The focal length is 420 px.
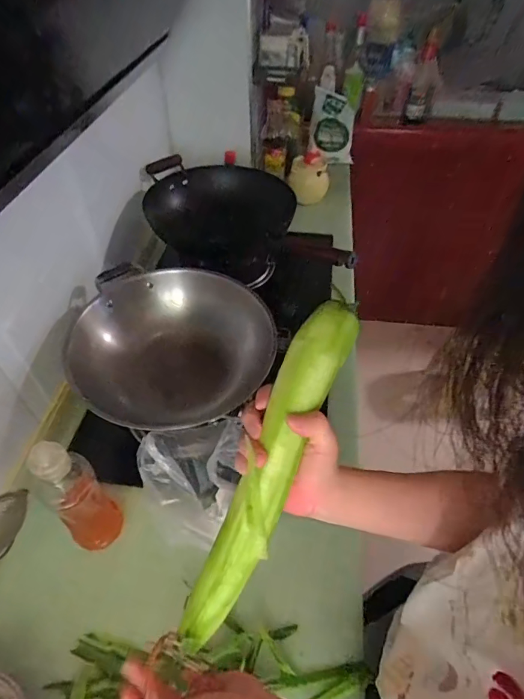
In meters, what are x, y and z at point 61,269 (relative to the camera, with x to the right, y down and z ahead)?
(-0.413, -0.165, 0.867)

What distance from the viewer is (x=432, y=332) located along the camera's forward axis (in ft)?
2.88

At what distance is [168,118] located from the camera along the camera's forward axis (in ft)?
3.76

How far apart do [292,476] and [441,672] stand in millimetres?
199

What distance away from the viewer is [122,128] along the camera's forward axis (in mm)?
1082

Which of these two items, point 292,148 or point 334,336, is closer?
point 334,336

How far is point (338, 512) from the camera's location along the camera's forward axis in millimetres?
381

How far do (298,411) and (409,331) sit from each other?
0.58 metres

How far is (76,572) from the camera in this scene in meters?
0.61

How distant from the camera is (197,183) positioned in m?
1.07

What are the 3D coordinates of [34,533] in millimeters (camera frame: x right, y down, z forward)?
(-321, 260, 596)

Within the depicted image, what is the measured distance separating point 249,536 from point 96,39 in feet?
3.41

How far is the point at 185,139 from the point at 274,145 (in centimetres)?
25.9

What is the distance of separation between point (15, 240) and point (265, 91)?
82.4 cm

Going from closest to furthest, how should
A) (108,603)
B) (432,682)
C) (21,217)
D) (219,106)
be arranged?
(432,682), (108,603), (21,217), (219,106)

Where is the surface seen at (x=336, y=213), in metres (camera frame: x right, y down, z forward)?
(0.281, -0.511, 1.587)

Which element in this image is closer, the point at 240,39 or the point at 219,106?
the point at 240,39

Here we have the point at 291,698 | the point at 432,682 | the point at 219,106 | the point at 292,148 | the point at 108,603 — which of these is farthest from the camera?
the point at 292,148

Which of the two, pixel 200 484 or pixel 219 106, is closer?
pixel 200 484

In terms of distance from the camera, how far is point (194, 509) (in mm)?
537

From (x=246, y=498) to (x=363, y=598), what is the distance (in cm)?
39.0

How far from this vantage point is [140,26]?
2.841 feet

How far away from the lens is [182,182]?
107.3cm
